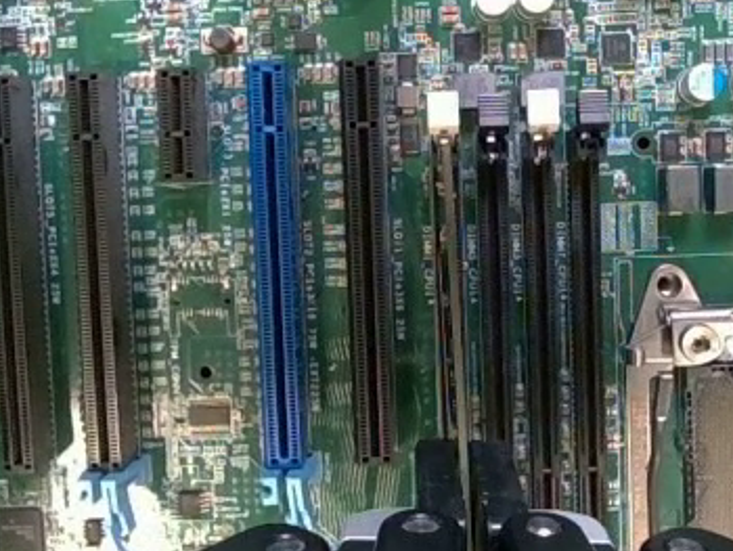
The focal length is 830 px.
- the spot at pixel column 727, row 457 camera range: 18.8 centimeters
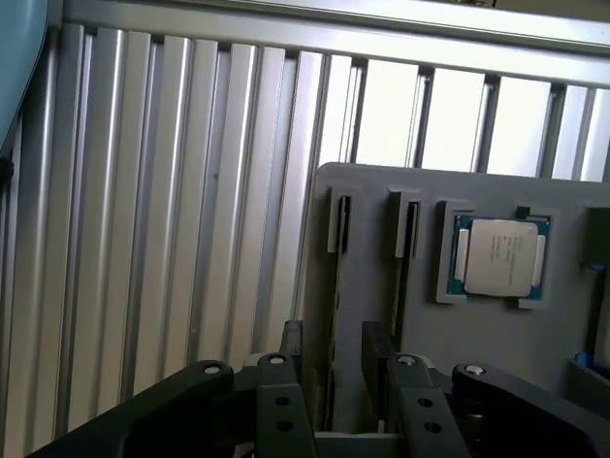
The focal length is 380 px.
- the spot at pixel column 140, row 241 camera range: 23.5 centimeters
